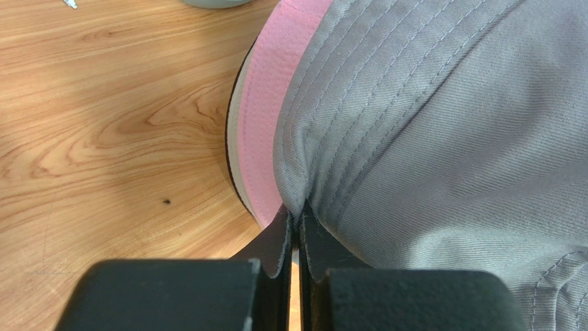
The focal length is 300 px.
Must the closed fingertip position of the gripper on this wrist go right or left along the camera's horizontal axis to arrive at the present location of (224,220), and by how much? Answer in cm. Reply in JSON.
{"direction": "left", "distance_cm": 6.2}

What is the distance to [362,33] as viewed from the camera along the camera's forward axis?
0.392 ft

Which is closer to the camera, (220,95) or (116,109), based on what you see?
(116,109)

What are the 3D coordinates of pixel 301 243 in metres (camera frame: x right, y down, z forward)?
(0.001, 0.023, 0.092)

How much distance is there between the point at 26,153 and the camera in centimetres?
18.6

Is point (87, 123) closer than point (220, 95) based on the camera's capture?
Yes

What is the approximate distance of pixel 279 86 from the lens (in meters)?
0.17

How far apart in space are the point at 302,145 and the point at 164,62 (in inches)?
6.92

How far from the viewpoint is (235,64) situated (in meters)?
0.27

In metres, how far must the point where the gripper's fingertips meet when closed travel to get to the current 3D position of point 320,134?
0.04

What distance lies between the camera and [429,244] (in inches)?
4.31

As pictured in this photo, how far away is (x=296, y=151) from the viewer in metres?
0.12

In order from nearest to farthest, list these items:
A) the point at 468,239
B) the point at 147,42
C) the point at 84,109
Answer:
the point at 468,239 < the point at 84,109 < the point at 147,42

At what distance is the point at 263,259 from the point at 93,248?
0.18m

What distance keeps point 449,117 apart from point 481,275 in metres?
0.09

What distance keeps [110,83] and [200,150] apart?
0.260ft

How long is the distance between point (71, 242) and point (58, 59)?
0.402 ft

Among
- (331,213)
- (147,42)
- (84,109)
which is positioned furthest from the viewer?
(147,42)

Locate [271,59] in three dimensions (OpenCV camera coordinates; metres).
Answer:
(-0.015, -0.062, 0.169)

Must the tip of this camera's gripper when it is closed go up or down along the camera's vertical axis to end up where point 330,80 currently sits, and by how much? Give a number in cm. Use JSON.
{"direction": "up", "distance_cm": 5.4}

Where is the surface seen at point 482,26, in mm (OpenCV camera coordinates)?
(69, -53, 111)

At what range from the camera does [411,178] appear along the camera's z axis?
115 millimetres

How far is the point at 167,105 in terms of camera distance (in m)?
0.23

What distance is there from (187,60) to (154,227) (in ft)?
0.45

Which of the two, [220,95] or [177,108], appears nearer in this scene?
[177,108]

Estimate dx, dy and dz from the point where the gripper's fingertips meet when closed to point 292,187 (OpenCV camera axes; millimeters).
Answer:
(-1, -11, -26)

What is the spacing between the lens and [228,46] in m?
0.27
